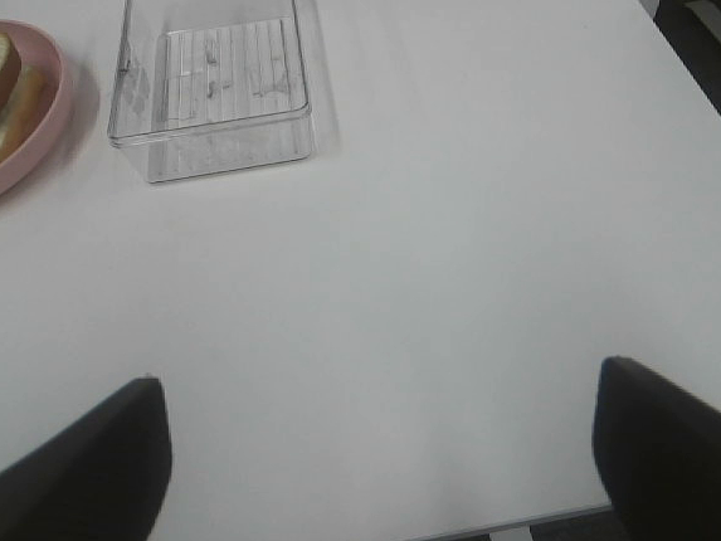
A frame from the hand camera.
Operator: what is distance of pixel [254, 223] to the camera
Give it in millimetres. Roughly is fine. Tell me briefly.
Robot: I'd estimate 422mm.
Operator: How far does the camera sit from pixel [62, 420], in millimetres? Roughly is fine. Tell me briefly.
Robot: The depth is 357mm.
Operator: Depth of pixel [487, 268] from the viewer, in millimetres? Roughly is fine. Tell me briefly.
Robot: Maybe 387mm.
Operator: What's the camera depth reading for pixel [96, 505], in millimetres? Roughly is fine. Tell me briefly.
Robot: Roughly 94mm.
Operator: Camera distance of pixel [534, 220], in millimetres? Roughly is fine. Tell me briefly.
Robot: It's about 404mm away.
